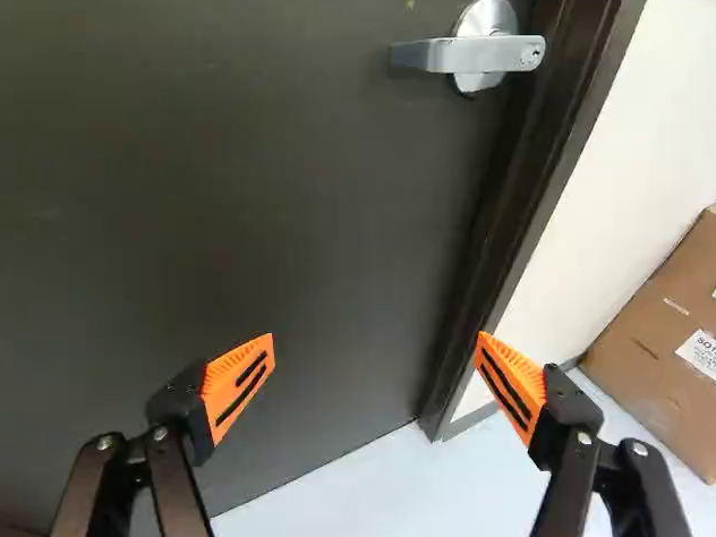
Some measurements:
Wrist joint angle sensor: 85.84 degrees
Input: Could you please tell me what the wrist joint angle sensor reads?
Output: It reads 85.84 degrees.
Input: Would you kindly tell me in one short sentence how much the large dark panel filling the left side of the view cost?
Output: I'm afraid the photo can't show what it cost.
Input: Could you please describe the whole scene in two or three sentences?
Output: The view shows a dark door with a silver lever handle, set in a dark frame beside a white wall. A brown cardboard box stands on the pale floor to the right. Two orange-tipped gripper fingers reach in from the bottom of the picture.
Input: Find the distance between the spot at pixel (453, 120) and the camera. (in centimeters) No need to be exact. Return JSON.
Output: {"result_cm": 32}
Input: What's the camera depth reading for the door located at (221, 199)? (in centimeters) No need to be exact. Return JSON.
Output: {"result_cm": 27}
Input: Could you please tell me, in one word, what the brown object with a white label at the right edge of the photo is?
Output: Box
